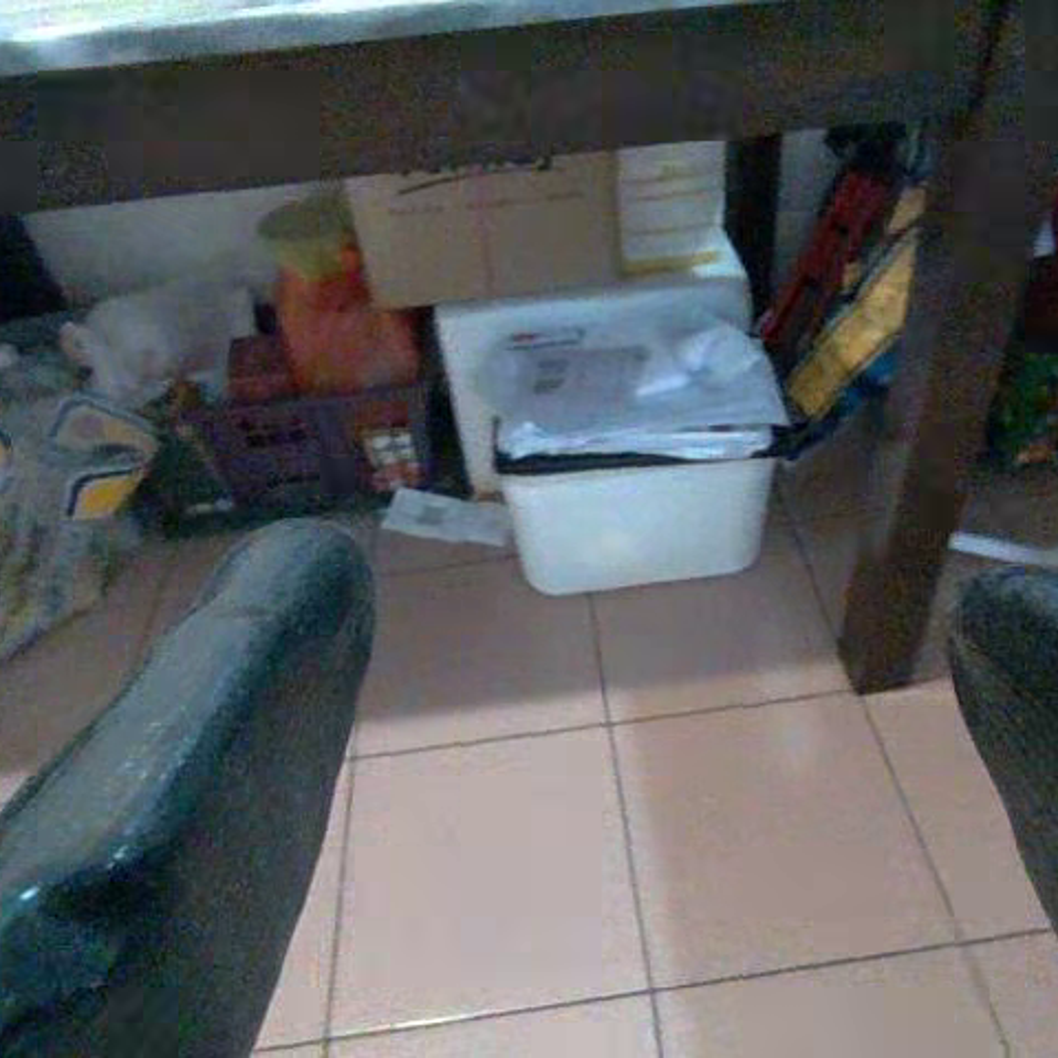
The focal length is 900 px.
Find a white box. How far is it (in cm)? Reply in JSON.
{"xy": [594, 530], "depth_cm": 99.5}
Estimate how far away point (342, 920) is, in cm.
81.9
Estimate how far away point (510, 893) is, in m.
0.83
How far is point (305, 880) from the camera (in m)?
0.09
